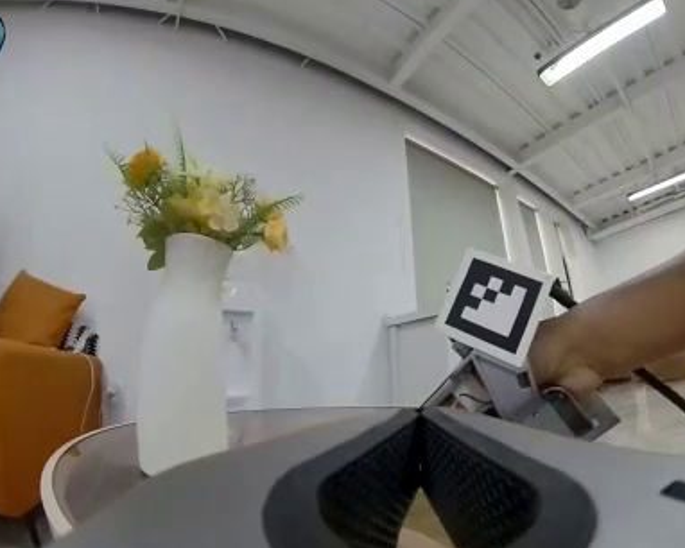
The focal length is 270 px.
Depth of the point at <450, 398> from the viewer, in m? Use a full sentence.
The point at <450, 398> has a depth from the camera of 0.171 m.
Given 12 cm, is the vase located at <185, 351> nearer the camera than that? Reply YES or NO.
NO
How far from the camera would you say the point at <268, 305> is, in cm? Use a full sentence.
Relative to the camera, the point at <268, 305> sits at a depth of 138.9 cm.
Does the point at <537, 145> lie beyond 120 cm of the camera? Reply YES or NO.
YES
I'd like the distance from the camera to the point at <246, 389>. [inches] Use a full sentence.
The point at <246, 389> appears at a camera distance of 37.8 in.
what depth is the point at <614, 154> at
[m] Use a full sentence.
Measured from the camera, the point at <614, 154> is 2.332 m away.
